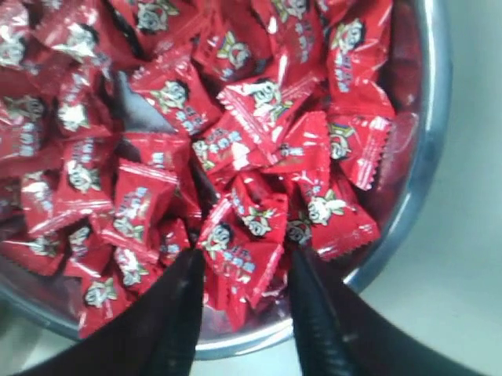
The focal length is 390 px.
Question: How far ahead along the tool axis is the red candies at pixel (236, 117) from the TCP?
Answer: 2.1 in

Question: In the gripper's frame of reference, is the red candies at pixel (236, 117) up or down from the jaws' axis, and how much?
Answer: up: 1.5 in

